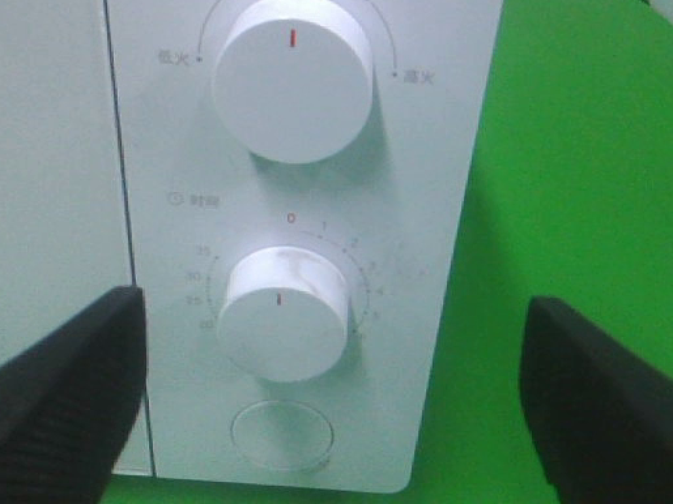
L/R of the round door button @ column 279, row 432 w.r.t. gripper - Left.
remaining TCP advance to the round door button @ column 279, row 432 - 7 centimetres.
the round door button @ column 279, row 432 vertical misalignment, end effector frame - Down: 9 centimetres.
